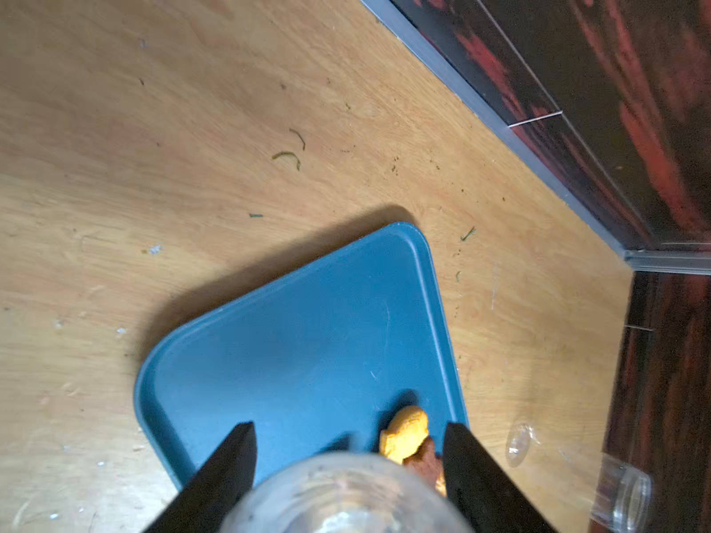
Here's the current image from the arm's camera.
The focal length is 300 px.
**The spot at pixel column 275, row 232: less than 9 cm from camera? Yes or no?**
No.

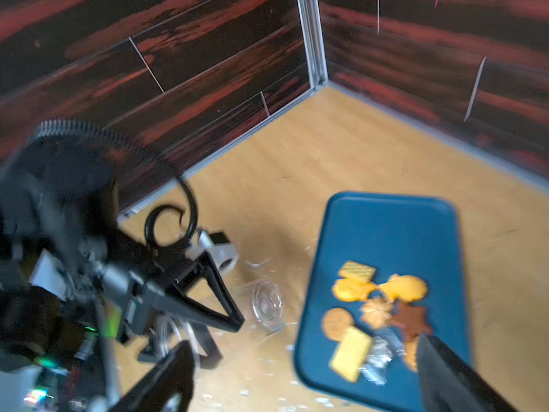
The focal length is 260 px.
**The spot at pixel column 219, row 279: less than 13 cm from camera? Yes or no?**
No.

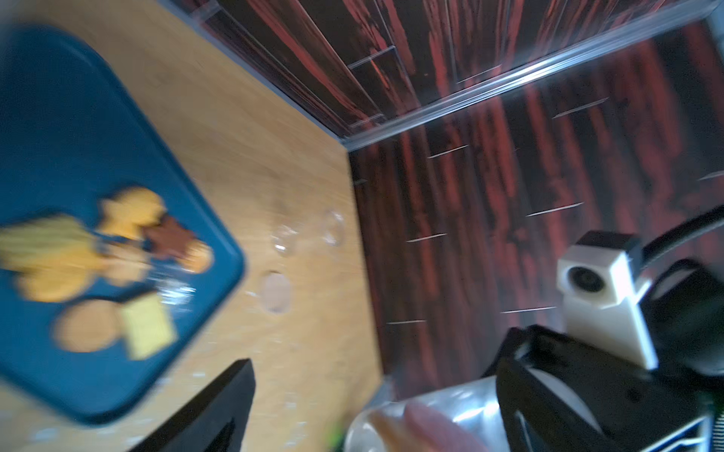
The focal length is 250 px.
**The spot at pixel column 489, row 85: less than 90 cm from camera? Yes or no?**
Yes.

